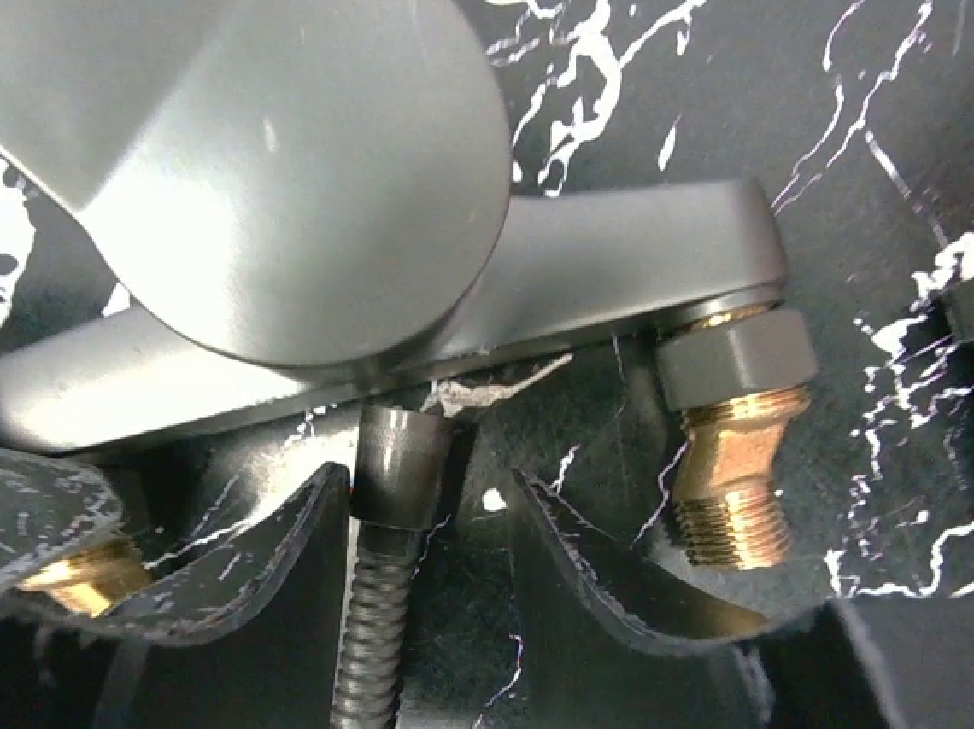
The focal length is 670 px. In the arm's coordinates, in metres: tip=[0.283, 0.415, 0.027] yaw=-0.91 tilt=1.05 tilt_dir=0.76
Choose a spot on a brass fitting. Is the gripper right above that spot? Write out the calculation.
Brass fitting: pixel (94, 579)
Where the gripper would land: (426, 487)
Gap right in the picture ≈ -0.067 m
Gap up in the picture ≈ -0.020 m
Picture right, in the arm's axes = (cos(yaw), sin(yaw)) = (cos(-0.91), sin(-0.91)) = (0.614, -0.790)
Picture up, in the arm's axes = (-sin(yaw), cos(yaw)) = (0.790, 0.614)
Move = gap right × picture right + gap up × picture up = -0.067 × (0.614, -0.790) + (-0.020) × (0.790, 0.614) = (-0.057, 0.041) m
Target = tip + move = (0.283, 0.415) + (-0.057, 0.041) = (0.226, 0.456) m
Length of the move = √((-0.057)² + 0.041²) = 0.070 m
Lined up (within 0.02 m)? 0.070 ≥ 0.02, so no
